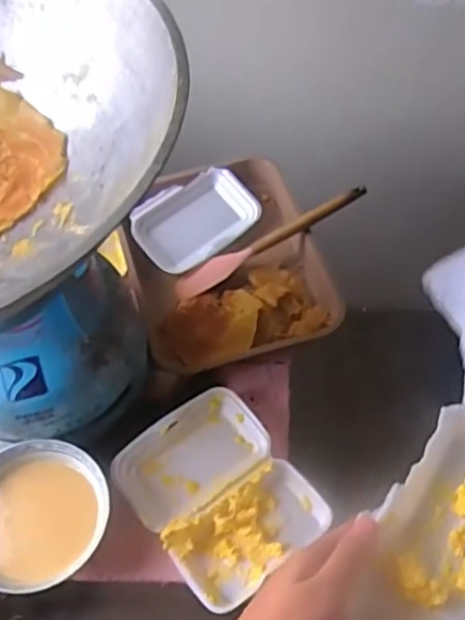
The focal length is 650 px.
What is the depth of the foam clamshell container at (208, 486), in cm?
78.3
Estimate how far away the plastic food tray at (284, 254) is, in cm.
95.2
